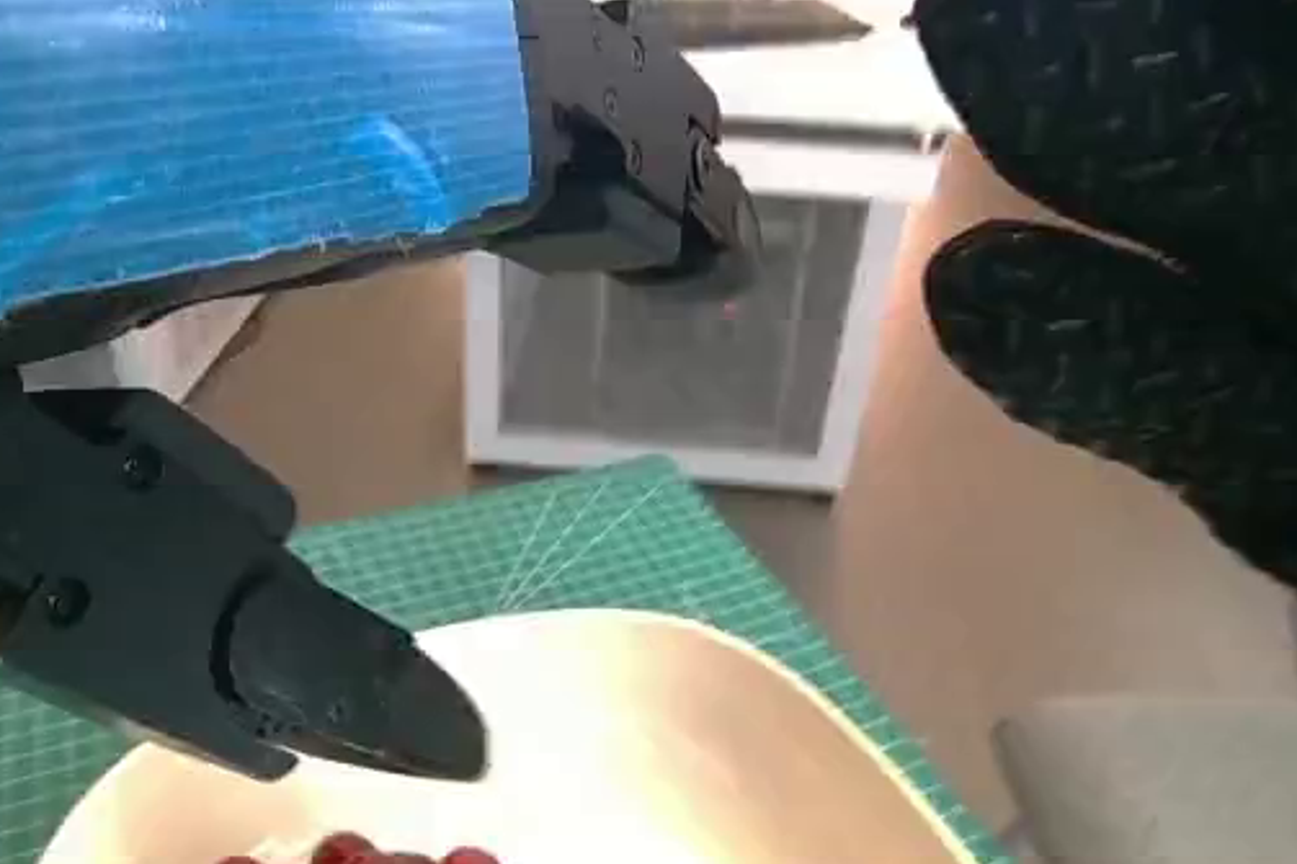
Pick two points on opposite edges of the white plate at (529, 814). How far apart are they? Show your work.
Physical size ~ 22.6 cm
Edge pixels: (68, 814), (934, 814)
Size in pixels = 934 - 68 = 866 px
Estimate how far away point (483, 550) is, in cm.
45.2
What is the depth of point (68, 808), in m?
0.332
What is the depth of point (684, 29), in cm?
129.5
